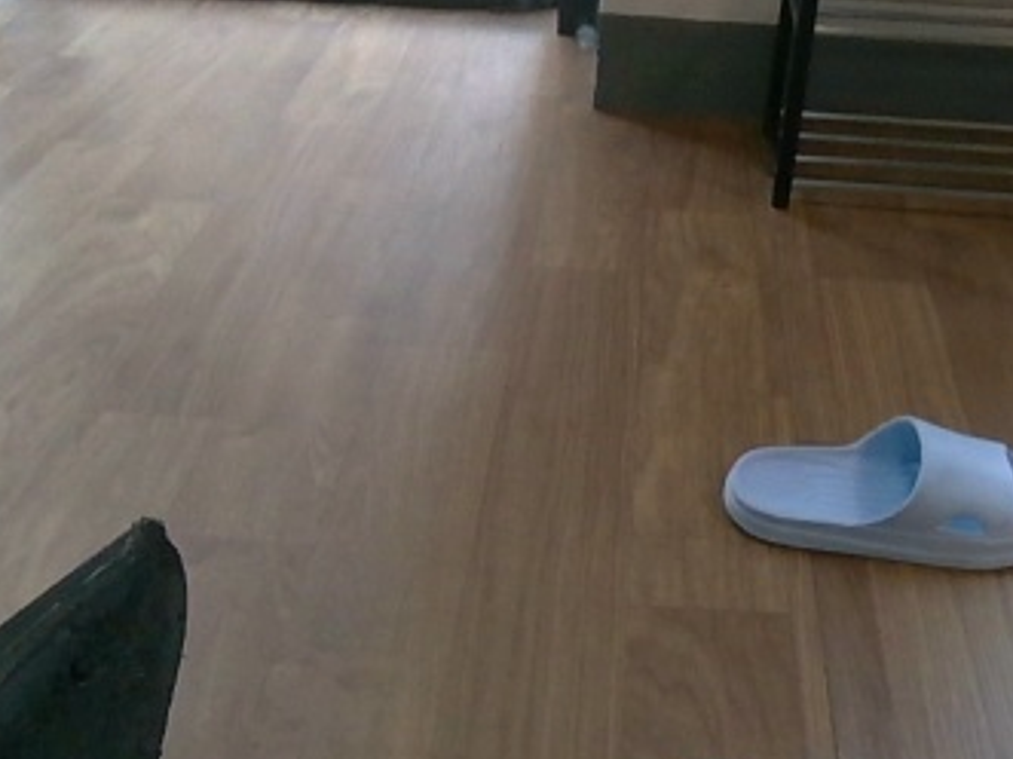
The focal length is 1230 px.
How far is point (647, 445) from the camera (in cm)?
91.0
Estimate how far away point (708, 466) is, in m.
0.891
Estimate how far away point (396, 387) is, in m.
0.969
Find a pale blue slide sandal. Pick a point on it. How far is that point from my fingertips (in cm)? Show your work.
Where the fingertips would meet: at (666, 566), depth ≈ 10.2 cm
Pale blue slide sandal: at (922, 491), depth ≈ 77.2 cm
Forward = object depth - fingertip depth = 77.2 - 10.2 = 67.0 cm
Right of the fingertips ≈ 22.1 cm
Down from the fingertips ≈ 9.4 cm
Total distance = sqrt(forward^2 + right^2 + down^2) = sqrt(67.0^2 + 22.1^2 + 9.4^2) = 71.2 cm
